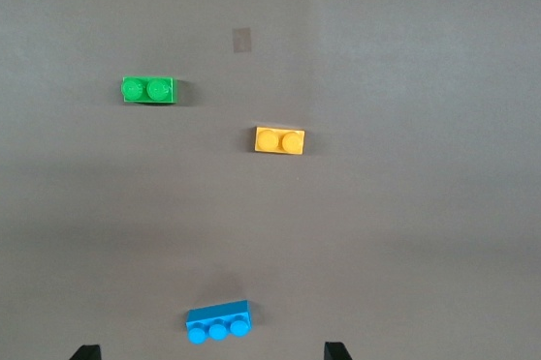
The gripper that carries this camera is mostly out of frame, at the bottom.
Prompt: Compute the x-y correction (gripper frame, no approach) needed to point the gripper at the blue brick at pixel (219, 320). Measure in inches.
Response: 0.7 in to the left / 5.5 in down.

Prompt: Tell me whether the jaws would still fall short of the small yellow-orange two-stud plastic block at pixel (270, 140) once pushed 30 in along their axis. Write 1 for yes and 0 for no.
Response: 0

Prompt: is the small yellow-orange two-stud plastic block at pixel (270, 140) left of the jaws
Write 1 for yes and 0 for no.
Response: 0

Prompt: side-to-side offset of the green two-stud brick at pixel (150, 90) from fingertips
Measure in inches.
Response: 3.9 in to the left.

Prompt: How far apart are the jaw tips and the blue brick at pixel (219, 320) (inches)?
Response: 16.0 in.

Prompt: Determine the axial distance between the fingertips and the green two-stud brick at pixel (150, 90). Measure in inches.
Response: 12.5 in.

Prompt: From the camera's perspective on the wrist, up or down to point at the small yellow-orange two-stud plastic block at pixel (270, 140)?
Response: Up.

